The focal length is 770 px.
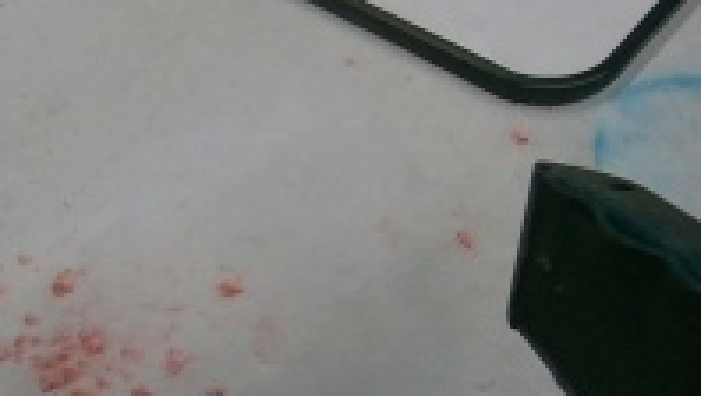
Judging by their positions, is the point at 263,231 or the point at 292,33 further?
the point at 292,33

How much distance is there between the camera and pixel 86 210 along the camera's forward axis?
15.3cm

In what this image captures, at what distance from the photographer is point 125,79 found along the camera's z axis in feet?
0.58

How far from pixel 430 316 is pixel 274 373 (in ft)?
0.10

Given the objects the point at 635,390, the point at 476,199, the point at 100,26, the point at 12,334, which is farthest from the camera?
the point at 100,26

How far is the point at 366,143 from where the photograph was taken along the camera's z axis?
0.549 feet

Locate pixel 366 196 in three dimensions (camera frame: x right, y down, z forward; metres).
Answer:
(0.003, 0.000, 0.159)

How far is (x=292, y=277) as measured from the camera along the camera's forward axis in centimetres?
14.6

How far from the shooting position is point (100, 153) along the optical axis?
0.16 meters

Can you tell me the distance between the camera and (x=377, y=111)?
0.17 metres

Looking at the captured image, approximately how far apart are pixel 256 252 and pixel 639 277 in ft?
0.25

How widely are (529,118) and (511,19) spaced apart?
0.090 feet

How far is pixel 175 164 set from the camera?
6.37 inches

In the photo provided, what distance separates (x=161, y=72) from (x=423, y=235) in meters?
0.07

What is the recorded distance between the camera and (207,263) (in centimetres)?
14.7

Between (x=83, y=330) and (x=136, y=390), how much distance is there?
0.02 m

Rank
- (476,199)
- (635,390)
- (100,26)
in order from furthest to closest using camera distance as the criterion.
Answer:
(100,26)
(476,199)
(635,390)

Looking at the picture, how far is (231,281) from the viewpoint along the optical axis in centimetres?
14.5

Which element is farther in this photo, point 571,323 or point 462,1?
point 462,1

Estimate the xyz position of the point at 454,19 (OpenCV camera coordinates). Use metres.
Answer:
(0.023, -0.040, 0.186)

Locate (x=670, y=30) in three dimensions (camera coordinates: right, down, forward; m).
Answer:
(0.070, -0.037, 0.191)

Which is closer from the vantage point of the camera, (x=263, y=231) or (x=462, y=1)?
(x=263, y=231)

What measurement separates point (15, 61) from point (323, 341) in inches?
4.13
